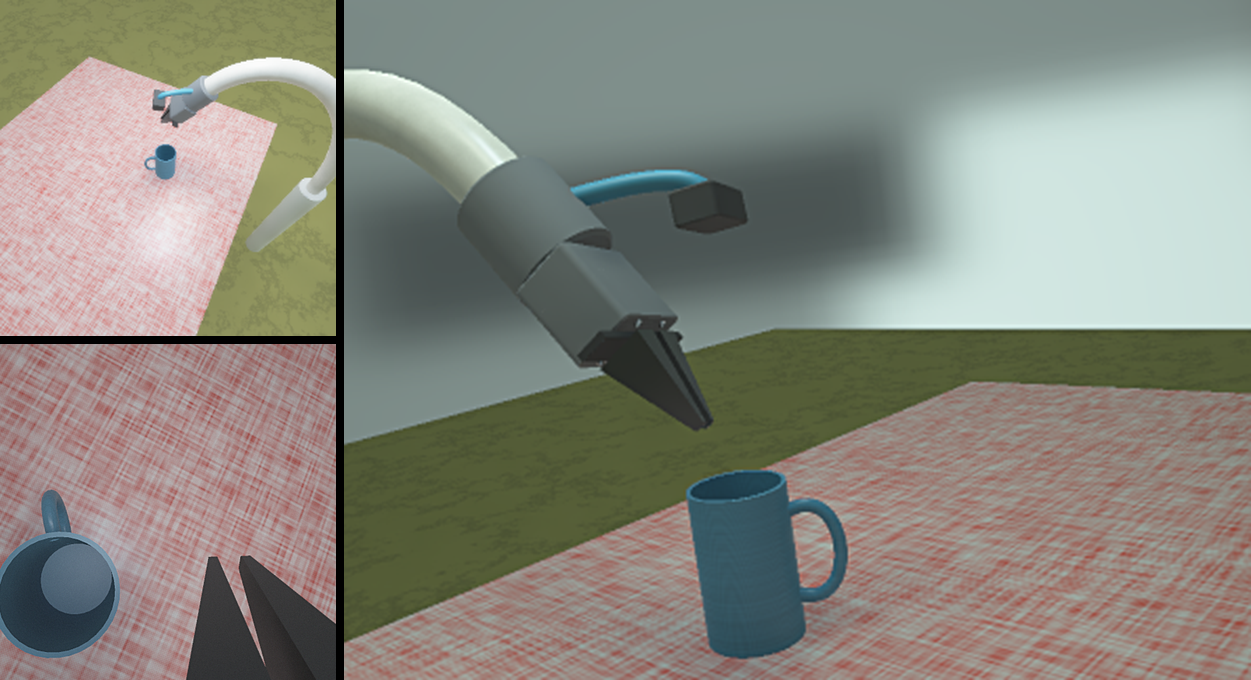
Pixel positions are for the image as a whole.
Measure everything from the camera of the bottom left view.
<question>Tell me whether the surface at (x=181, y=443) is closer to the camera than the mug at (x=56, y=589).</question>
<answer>No.</answer>
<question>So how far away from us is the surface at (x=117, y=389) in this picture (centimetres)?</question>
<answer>30.7</answer>
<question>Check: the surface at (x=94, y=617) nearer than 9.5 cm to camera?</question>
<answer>No.</answer>
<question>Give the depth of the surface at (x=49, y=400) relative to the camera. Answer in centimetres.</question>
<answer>29.0</answer>
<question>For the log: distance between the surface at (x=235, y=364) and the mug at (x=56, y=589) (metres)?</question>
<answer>0.314</answer>
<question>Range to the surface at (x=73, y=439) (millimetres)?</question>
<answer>289</answer>
